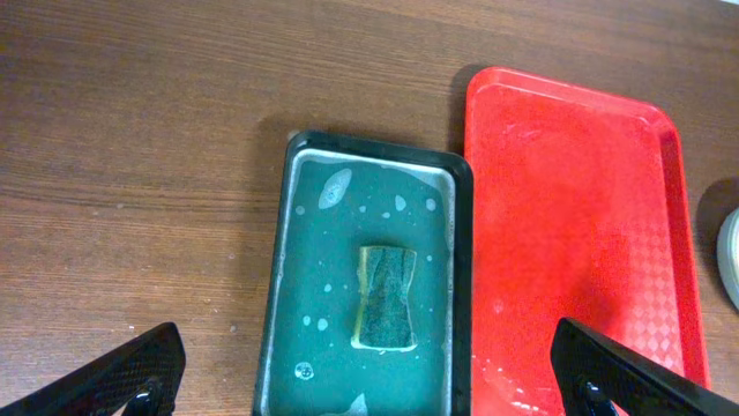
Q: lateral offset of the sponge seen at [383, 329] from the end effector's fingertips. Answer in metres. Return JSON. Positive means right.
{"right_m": 0.012}
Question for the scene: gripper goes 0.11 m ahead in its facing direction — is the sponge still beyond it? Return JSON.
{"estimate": true}
